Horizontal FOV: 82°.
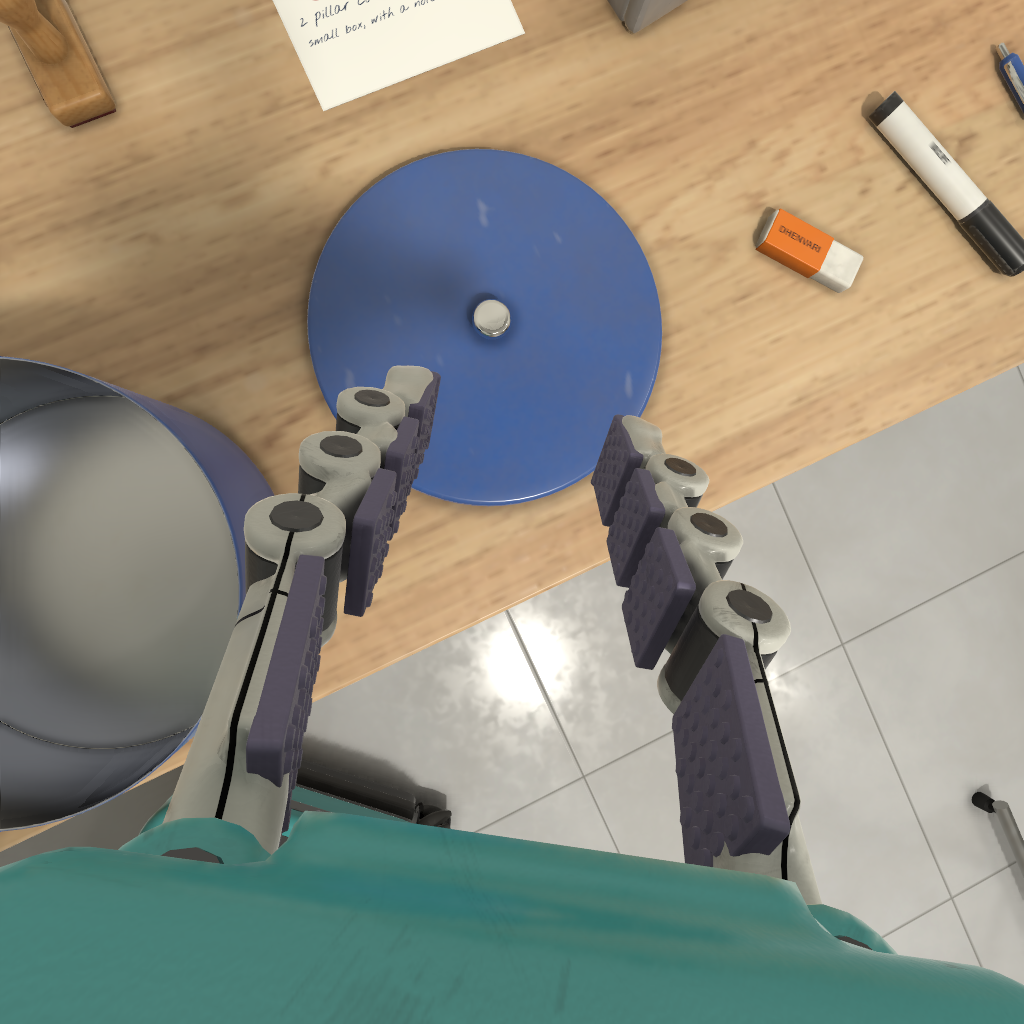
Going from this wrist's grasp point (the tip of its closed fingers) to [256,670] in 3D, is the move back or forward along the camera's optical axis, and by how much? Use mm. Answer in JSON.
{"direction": "back", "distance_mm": 81}

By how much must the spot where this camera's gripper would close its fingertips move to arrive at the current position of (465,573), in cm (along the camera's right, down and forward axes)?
(-2.9, 4.9, 19.8)

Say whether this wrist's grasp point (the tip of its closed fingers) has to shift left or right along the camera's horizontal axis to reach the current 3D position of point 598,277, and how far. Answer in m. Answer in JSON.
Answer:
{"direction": "right", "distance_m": 0.047}

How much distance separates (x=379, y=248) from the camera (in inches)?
12.72

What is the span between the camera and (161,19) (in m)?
0.327

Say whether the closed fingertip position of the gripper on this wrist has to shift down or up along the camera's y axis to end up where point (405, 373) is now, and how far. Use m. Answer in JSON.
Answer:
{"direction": "up", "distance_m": 0.022}

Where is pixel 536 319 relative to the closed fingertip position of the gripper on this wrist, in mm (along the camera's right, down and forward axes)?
(12, -95, 182)

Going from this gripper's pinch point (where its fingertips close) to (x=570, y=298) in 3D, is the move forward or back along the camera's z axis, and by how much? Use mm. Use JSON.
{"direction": "forward", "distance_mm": 184}

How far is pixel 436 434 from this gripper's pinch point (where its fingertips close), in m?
0.186

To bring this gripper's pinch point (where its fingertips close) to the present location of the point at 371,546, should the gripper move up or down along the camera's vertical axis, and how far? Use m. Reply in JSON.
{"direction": "down", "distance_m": 0.019}

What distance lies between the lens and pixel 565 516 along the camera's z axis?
13.87 inches

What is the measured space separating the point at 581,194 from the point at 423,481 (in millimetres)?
185

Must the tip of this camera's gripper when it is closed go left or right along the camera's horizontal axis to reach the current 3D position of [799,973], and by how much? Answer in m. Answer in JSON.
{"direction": "right", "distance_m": 0.018}

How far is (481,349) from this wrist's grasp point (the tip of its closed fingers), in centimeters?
19.6

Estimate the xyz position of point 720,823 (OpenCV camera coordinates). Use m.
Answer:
(0.027, 0.040, 0.077)

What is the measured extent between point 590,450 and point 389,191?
0.591ft

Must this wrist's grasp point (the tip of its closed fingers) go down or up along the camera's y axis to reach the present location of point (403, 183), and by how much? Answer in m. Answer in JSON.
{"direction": "up", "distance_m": 0.168}

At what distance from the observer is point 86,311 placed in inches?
12.77

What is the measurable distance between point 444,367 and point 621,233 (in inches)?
5.03

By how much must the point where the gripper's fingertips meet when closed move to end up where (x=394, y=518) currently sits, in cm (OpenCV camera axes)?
(-2.7, 1.4, -2.4)
